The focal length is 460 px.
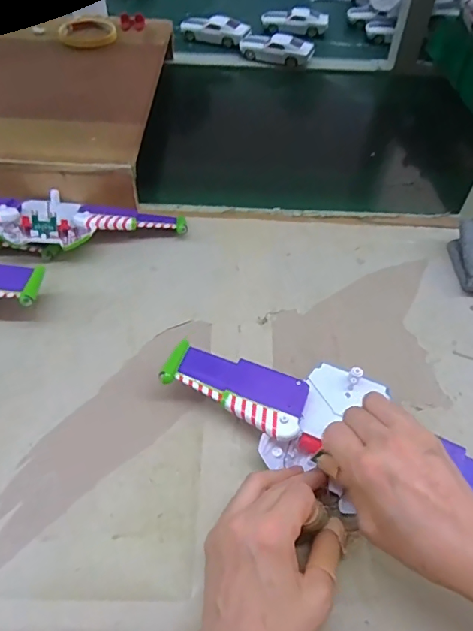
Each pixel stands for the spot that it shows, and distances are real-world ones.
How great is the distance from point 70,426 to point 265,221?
0.317m

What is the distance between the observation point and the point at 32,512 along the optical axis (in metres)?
0.342

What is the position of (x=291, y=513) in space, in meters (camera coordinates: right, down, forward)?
(0.034, 0.123, 0.288)

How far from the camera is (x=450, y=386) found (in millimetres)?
421

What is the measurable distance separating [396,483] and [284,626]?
10.2cm

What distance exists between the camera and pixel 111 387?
410mm

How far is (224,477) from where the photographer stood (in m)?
0.364

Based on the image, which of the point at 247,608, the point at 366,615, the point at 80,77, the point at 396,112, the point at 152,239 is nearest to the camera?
the point at 247,608

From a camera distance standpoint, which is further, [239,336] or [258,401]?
[239,336]

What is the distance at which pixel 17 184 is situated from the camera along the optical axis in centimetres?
54.5

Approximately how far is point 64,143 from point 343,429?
44.4cm

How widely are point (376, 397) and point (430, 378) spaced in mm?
120

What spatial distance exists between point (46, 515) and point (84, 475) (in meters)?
0.037

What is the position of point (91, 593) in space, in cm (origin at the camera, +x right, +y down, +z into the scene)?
(-9.8, 18.7, 31.1)

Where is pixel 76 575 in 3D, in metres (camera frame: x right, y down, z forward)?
(-0.110, 0.178, 0.317)

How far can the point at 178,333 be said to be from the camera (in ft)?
1.470

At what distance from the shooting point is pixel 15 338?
0.439 metres

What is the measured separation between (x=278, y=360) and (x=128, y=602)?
226mm

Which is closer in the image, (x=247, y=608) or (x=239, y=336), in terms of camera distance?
(x=247, y=608)

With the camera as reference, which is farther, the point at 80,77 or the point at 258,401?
the point at 80,77

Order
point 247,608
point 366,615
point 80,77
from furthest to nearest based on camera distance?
point 80,77 → point 366,615 → point 247,608

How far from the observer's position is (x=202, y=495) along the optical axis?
1.164 ft

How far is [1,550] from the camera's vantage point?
0.324 m
